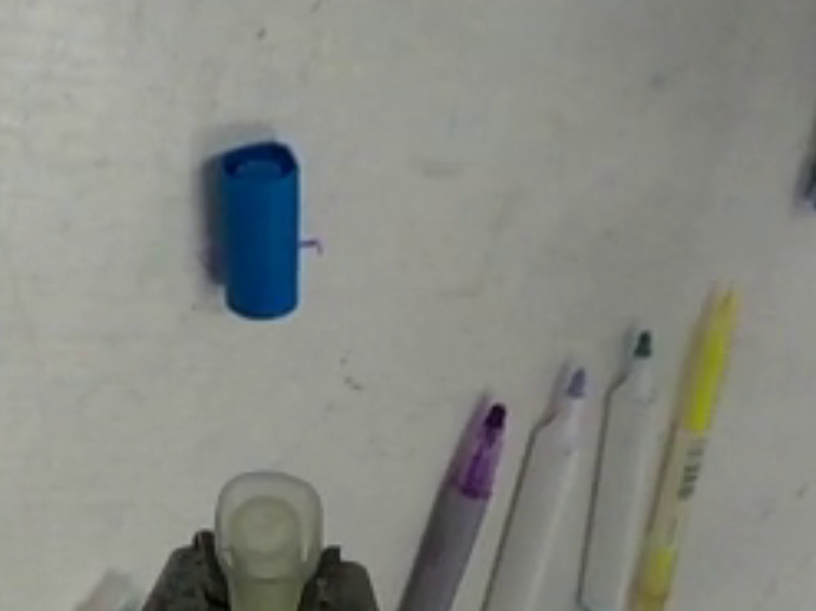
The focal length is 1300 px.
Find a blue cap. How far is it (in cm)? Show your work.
Position in the image: (262, 179)
Opposite edges: (259, 143), (259, 318)
Apparent size = 318 - 143 = 175 px
Physical size ~ 3.3 cm
Distance = focal length * physical size / apparent size = 1300 * 3.3 / 175 = 24.5 cm
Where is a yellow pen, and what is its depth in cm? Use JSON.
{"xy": [718, 322], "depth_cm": 35.5}
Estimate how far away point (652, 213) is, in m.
0.318
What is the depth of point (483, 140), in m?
0.275
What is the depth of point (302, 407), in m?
0.294
